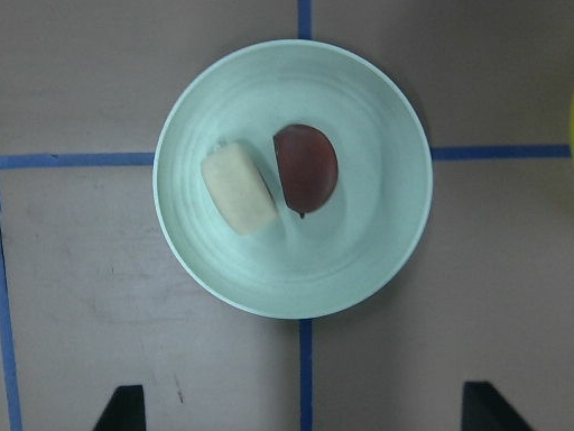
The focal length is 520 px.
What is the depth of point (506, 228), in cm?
38.5
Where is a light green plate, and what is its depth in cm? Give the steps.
Pixel: (309, 266)
Opposite edges: (154, 179), (432, 179)
Size in the image = 432 − 154 = 278 px
Physical size ≈ 19.2 cm
Depth = focal length × physical size / size in the image = 520 × 19.2 / 278 = 35.9 cm
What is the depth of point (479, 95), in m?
0.368
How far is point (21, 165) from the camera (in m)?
0.380
